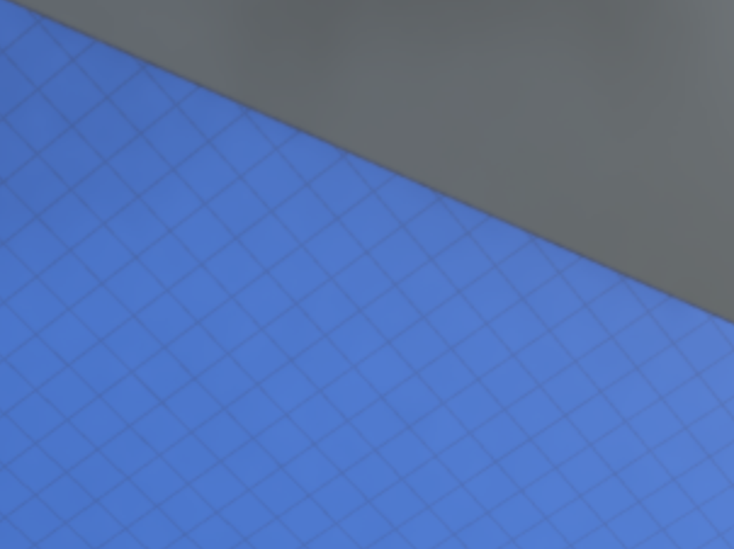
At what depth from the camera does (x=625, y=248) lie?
24.4cm

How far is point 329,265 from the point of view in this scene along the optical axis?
0.959ft

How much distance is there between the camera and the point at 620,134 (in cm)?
23.6

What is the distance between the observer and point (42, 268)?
29.4 cm

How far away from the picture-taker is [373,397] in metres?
0.304

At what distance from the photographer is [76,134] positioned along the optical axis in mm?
282
